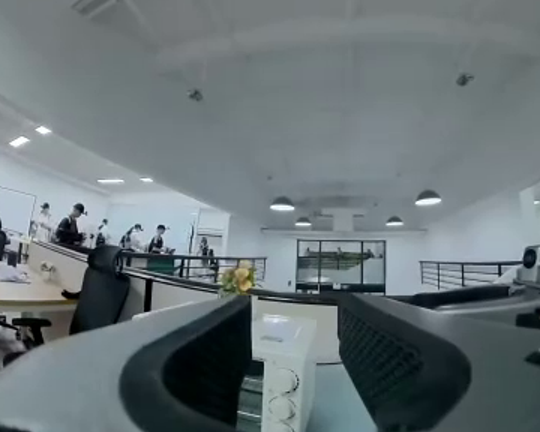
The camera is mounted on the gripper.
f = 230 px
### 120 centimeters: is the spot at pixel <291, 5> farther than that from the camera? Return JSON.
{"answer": true}

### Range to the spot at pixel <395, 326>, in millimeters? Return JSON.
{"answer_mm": 64}

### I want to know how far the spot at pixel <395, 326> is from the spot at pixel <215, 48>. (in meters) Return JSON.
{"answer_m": 3.206}

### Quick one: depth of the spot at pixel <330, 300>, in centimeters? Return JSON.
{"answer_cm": 97.2}

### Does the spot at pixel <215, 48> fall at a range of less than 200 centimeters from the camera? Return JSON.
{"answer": false}

